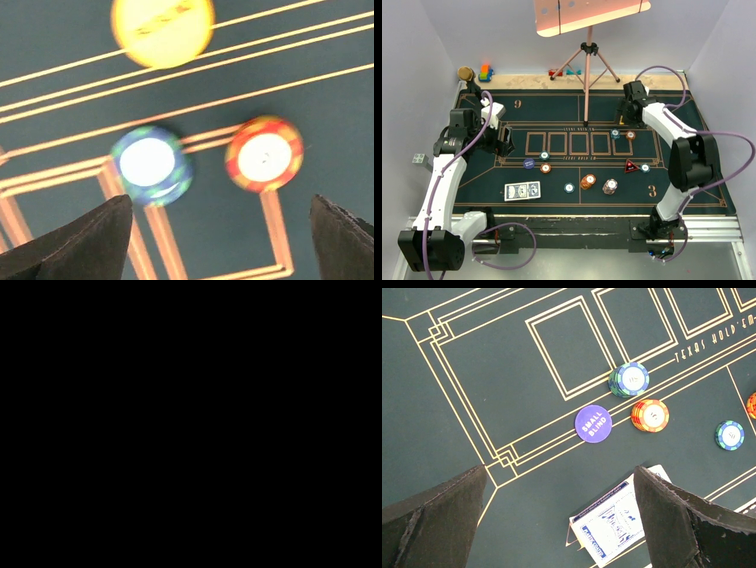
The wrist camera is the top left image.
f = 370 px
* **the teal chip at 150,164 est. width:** 41mm
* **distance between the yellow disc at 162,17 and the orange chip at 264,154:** 91mm
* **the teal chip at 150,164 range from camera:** 214mm
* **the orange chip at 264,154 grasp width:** 41mm
